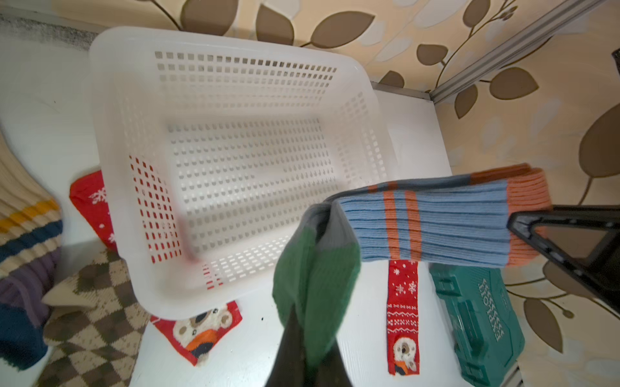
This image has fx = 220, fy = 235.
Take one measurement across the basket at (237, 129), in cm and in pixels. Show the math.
Real span ≈ 36.3 cm
Opposite edges: (104, 181), (385, 127)
Span in pixels = √((385 − 104)² + (181 − 127)²) = 286 px
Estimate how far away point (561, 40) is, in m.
0.459
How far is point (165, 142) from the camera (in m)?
0.294
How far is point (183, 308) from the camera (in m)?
0.187
